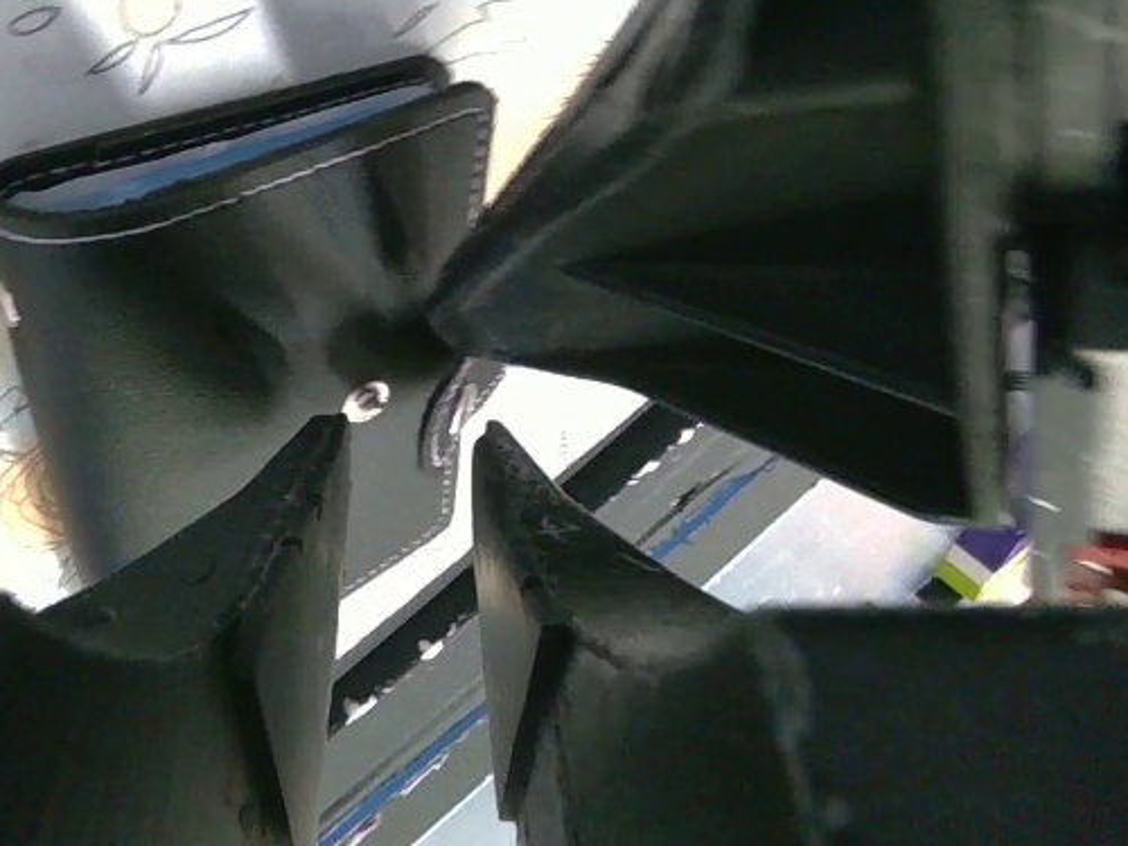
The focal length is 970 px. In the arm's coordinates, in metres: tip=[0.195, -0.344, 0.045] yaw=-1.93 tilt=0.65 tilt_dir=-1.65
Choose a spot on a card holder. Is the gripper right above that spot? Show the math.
Card holder: pixel (226, 238)
Spot straight below the gripper: (347, 376)
Offset right in the picture ≈ -0.018 m
Offset up in the picture ≈ 0.036 m
Picture right, in the arm's axes = (cos(yaw), sin(yaw)) = (cos(-1.93), sin(-1.93)) = (-0.352, -0.936)
Picture up, in the arm's axes = (-sin(yaw), cos(yaw)) = (0.936, -0.352)
Move = offset right × picture right + offset up × picture up = -0.018 × (-0.352, -0.936) + 0.036 × (0.936, -0.352) = (0.040, 0.004) m
New position = tip + move = (0.195, -0.344) + (0.040, 0.004) = (0.235, -0.340) m
Distance to move = √(0.040² + 0.004²) = 0.040 m
Lined up (within 0.02 m)? 0.040 ≥ 0.02, so no
